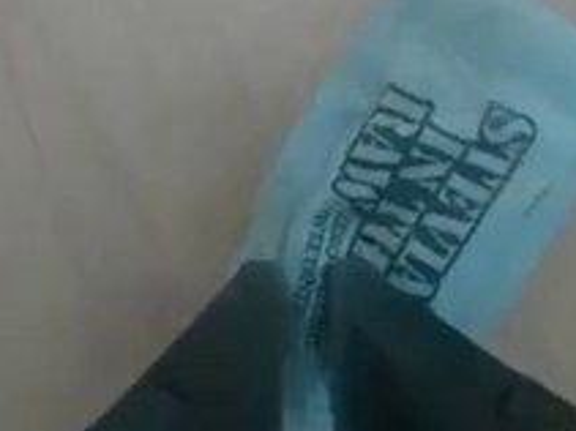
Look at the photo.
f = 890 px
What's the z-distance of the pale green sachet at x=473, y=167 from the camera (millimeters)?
Somewhere near 104 mm.
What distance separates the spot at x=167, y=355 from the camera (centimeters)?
8.0 cm from the camera.
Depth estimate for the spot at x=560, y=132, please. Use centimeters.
Estimated at 10.2 cm.
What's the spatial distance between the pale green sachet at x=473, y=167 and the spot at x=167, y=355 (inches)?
Roughly 1.7 in in a straight line.
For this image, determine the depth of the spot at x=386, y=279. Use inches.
4.2 in, roughly.
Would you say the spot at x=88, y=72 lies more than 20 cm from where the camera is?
No.
